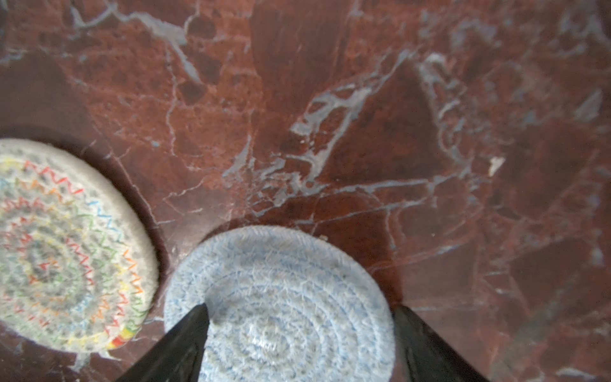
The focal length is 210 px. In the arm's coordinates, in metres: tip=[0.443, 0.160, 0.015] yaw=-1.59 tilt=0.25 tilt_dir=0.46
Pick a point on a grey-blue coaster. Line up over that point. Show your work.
Grey-blue coaster: at (280, 298)
Going straight down, the gripper lands at: (299, 315)
Offset right in the image ≈ -0.008 m
Offset up in the image ≈ 0.009 m
Image right, in the arm's axes = (cos(yaw), sin(yaw)) = (cos(-1.59), sin(-1.59)) = (-0.019, -1.000)
Image up, in the arm's axes = (-sin(yaw), cos(yaw)) = (1.000, -0.019)
Move = offset right × image right + offset up × image up = -0.008 × (-0.019, -1.000) + 0.009 × (1.000, -0.019) = (0.009, 0.008) m
Target = tip + move = (0.443, 0.160) + (0.009, 0.008) = (0.452, 0.168) m
Distance to move = √(0.009² + 0.008²) = 0.012 m
Lined up to begin with (within 0.02 m)? 0.012 < 0.02, so yes
